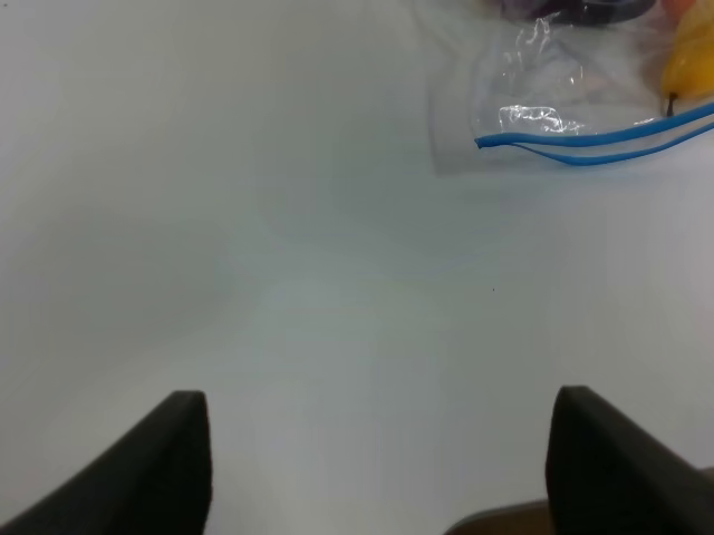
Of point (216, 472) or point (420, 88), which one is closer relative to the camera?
point (216, 472)

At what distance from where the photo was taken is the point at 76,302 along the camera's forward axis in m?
0.402

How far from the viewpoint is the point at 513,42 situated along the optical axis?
0.546m

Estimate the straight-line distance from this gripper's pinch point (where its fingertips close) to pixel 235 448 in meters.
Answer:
0.253

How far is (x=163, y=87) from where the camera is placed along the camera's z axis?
0.495 meters

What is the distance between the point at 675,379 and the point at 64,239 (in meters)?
0.377

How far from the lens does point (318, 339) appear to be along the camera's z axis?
39.8 cm

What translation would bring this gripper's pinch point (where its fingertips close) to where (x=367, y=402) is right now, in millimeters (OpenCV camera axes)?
(-1, 43, 253)

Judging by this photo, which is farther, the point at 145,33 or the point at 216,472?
the point at 145,33

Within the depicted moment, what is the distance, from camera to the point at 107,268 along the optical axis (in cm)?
41.5

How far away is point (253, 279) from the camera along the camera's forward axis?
0.419 m

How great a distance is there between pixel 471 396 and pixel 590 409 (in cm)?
27.6

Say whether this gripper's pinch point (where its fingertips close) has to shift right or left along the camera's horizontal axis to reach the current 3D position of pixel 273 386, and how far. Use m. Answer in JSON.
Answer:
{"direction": "left", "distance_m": 0.054}

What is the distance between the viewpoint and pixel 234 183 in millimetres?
455

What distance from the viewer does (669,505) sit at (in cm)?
8.4

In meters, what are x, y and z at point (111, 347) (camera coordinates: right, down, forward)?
(-0.144, 0.043, 0.388)

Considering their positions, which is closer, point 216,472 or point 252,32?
point 216,472

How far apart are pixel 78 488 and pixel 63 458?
0.965 ft

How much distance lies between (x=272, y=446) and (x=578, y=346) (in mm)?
188

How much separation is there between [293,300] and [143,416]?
107mm

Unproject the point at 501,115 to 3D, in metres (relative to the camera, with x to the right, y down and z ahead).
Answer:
(0.102, -0.116, 0.502)

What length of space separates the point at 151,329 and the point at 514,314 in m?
0.217

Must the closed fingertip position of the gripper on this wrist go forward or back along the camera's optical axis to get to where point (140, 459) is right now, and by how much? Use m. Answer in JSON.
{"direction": "back", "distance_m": 0.029}

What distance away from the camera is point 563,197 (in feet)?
1.540

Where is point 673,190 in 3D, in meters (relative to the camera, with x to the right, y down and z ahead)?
(0.218, -0.058, 0.480)
